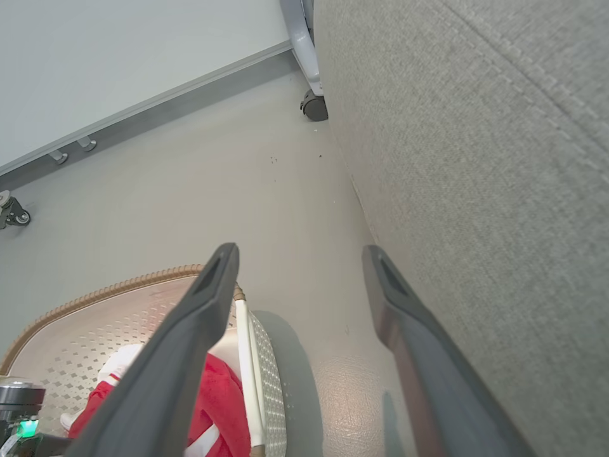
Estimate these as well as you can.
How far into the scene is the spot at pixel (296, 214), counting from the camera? Along the camera's viewing axis, the spot at pixel (296, 214) is 51.1 cm out.
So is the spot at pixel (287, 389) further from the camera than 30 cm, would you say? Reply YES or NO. YES.
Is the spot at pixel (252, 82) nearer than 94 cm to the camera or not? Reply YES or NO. YES.
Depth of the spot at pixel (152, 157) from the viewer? Looking through the camera, the spot at pixel (152, 157) is about 69.1 cm away.
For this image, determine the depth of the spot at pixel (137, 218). Seen from the camera, the spot at pixel (137, 218) lies at a depth of 59.7 cm.
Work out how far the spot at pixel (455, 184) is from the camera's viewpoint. From the lens, the spot at pixel (455, 184) is about 13.7 cm away.
